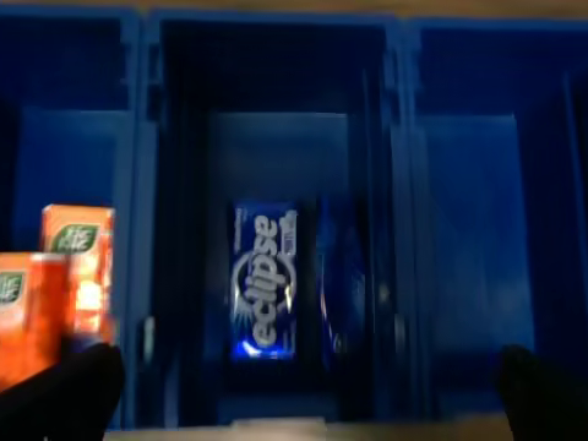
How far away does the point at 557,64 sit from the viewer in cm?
17.4

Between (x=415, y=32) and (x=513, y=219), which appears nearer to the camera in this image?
(x=415, y=32)

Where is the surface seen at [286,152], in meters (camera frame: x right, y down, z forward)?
(-0.004, -0.038, 0.224)

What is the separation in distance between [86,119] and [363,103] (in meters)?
0.149

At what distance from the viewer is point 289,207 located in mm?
199

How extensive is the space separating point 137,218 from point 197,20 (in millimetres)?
77

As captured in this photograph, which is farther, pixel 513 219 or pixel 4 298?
pixel 513 219

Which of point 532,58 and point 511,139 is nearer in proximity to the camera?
point 532,58

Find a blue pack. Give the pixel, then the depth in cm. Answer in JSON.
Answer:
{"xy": [263, 282], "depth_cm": 19.1}

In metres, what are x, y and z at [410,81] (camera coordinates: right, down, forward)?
(0.045, -0.053, 0.151)

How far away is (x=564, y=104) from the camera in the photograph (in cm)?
18.9

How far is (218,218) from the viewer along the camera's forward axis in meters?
0.217

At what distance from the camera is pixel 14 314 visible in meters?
0.181

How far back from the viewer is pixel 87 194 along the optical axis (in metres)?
0.216

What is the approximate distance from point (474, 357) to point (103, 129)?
0.235 m

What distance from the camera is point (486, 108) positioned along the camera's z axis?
0.721 feet

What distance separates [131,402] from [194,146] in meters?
0.115

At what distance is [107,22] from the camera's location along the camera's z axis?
0.153m
